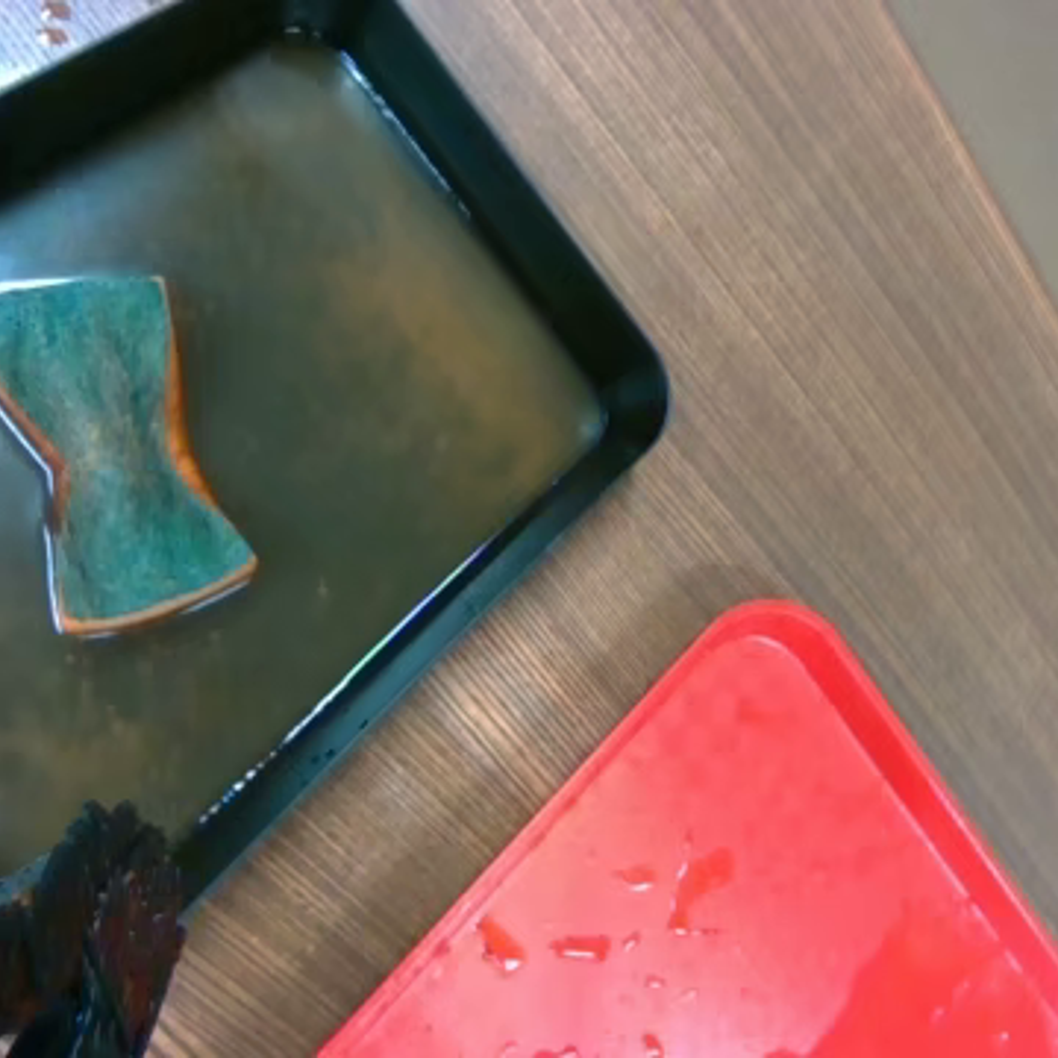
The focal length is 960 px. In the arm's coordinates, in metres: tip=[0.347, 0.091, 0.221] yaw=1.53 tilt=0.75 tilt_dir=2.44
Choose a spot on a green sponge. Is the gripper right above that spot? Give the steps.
Green sponge: pixel (69, 342)
Spot straight below the gripper: (271, 707)
Gap right in the picture ≈ -0.060 m
Gap up in the picture ≈ 0.097 m
Picture right, in the arm's axes = (cos(yaw), sin(yaw)) = (cos(1.53), sin(1.53)) = (0.041, 0.999)
Picture up, in the arm's axes = (-sin(yaw), cos(yaw)) = (-0.999, 0.041)
Move = gap right × picture right + gap up × picture up = -0.060 × (0.041, 0.999) + 0.097 × (-0.999, 0.041) = (-0.099, -0.056) m
Goal = tip + move = (0.347, 0.091) + (-0.099, -0.056) = (0.248, 0.035) m
Distance to move = √((-0.099)² + (-0.056)²) = 0.114 m
Lined up (within 0.02 m)? 0.114 ≥ 0.02, so no
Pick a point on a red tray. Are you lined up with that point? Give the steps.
Red tray: pixel (747, 900)
Spot straight below the gripper: (271, 707)
Gap right in the picture ≈ 0.183 m
Gap up in the picture ≈ -0.081 m
Picture right, in the arm's axes = (cos(yaw), sin(yaw)) = (cos(1.53), sin(1.53)) = (0.041, 0.999)
Picture up, in the arm's axes = (-sin(yaw), cos(yaw)) = (-0.999, 0.041)
Move = gap right × picture right + gap up × picture up = 0.183 × (0.041, 0.999) + (-0.081) × (-0.999, 0.041) = (0.088, 0.179) m
Goal = tip + move = (0.347, 0.091) + (0.088, 0.179) = (0.435, 0.270) m
Distance to move = √(0.088² + 0.179²) = 0.199 m
Lined up (within 0.02 m)? 0.199 ≥ 0.02, so no
